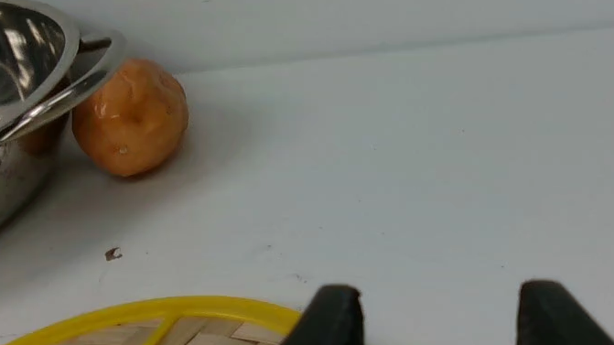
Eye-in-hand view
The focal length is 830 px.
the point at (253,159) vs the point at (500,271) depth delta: 11.8 centimetres
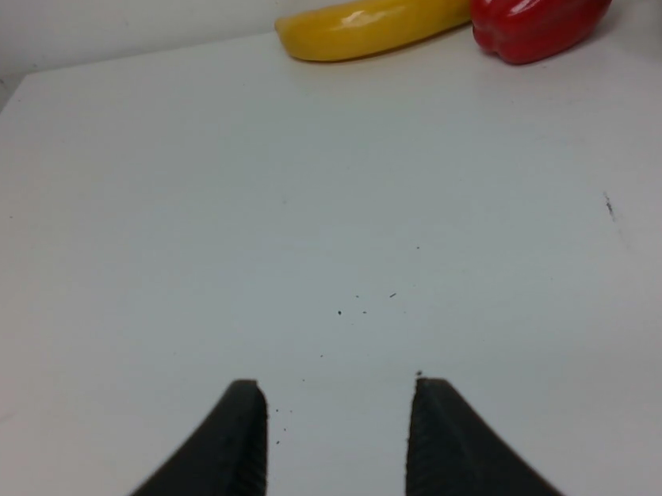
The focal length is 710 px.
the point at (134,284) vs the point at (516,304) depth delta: 5.2 centimetres
